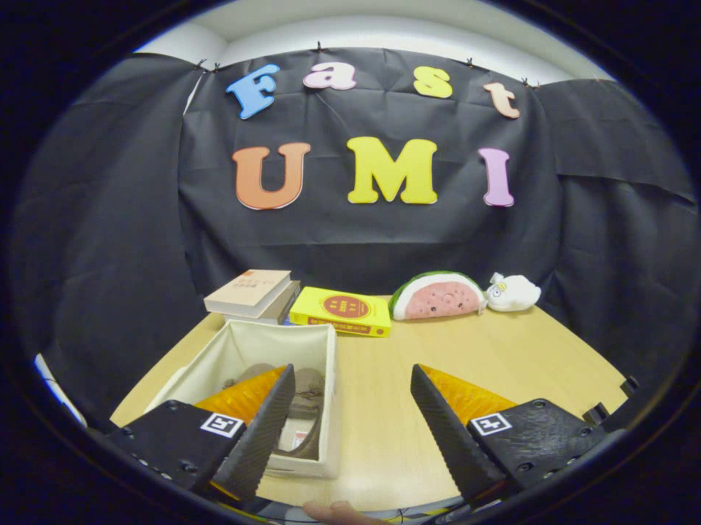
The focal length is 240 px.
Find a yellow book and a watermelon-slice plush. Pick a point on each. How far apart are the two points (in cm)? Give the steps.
Yellow book: pixel (355, 312), depth ≈ 62.1 cm
Watermelon-slice plush: pixel (439, 294), depth ≈ 64.5 cm
Offset in the image plane ≈ 24.4 cm
Depth offset = 64.5 - 62.1 = 2.4 cm
Total distance = √(offset in the image plane² + depth offset²) = √(24.4² + 2.4²) = 24.5 cm
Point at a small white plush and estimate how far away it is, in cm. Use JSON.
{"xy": [514, 294], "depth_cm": 63.8}
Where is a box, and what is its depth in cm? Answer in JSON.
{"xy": [247, 343], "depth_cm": 34.1}
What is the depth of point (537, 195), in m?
0.852
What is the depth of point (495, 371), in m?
0.407
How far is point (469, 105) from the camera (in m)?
0.766
